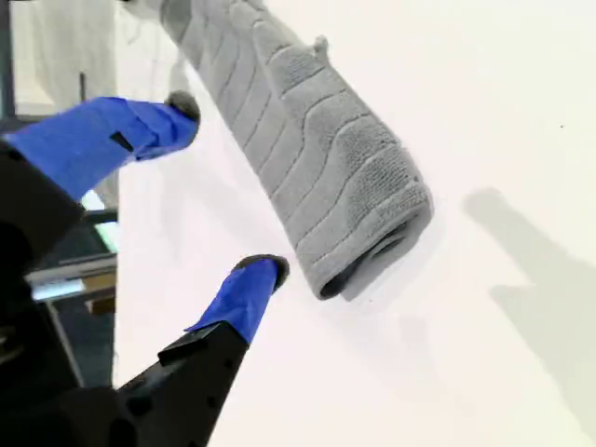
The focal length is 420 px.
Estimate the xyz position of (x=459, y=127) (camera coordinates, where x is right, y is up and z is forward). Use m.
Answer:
(0.057, 0.035, 0.153)

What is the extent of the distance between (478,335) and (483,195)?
55 millimetres

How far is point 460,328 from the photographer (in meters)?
0.168

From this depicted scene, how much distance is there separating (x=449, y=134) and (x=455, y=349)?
8.6cm

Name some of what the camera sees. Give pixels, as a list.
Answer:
- towel (307,158)

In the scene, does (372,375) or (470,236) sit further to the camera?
(372,375)

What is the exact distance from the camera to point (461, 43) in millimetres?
148

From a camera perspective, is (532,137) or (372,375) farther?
(372,375)

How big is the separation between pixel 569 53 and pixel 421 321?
0.113 metres

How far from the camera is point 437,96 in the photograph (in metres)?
0.158

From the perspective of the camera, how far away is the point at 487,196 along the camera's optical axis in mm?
150

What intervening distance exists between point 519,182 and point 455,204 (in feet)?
0.079

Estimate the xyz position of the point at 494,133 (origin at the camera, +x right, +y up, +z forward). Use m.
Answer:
(0.066, 0.031, 0.145)

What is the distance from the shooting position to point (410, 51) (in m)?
0.163

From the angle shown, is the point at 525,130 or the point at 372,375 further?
the point at 372,375

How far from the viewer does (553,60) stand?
127 mm

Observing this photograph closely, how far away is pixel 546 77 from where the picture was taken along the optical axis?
13.0 cm

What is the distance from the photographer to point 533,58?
0.132 metres
